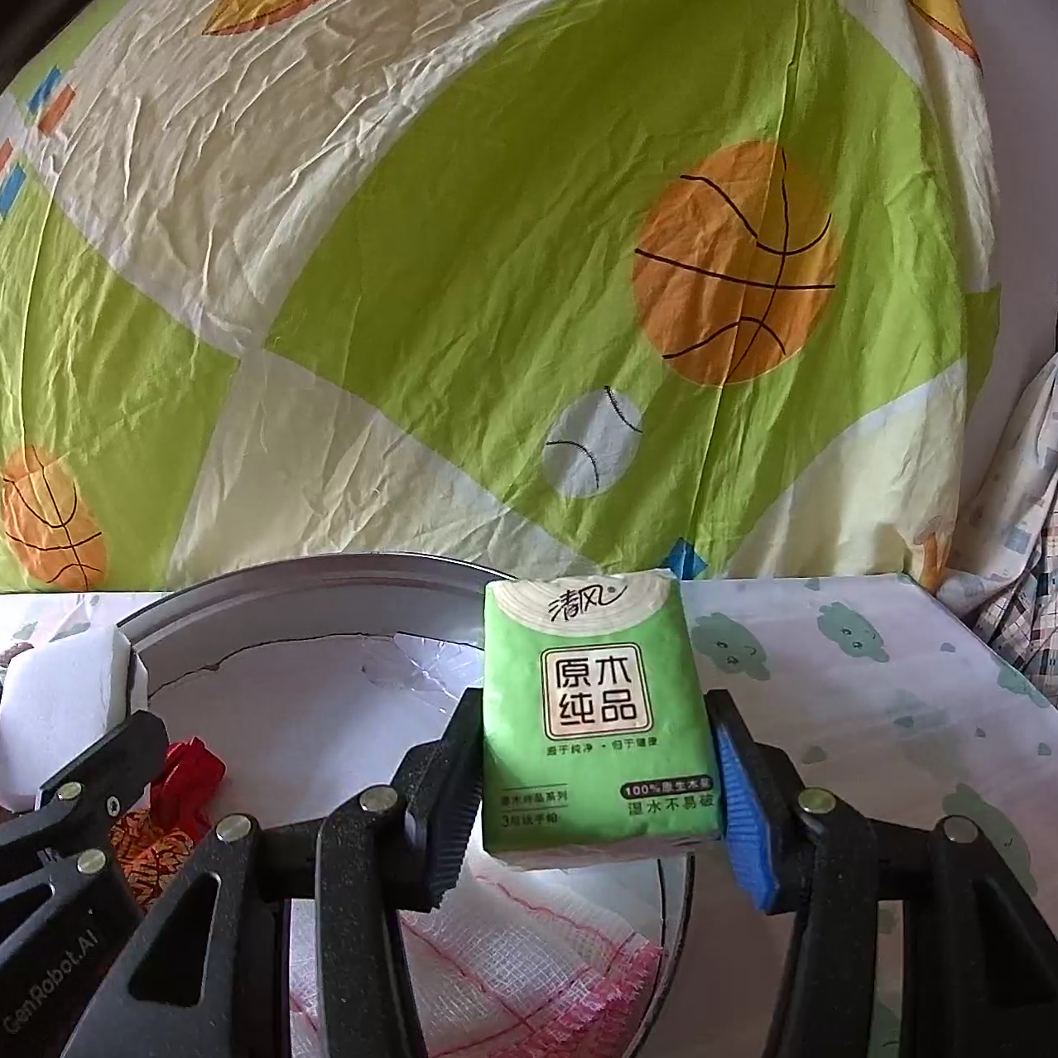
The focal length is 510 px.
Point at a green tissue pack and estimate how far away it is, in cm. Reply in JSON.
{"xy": [598, 764], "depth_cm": 9.4}
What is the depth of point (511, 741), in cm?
9.8
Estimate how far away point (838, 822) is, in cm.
6.8
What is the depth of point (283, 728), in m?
0.205
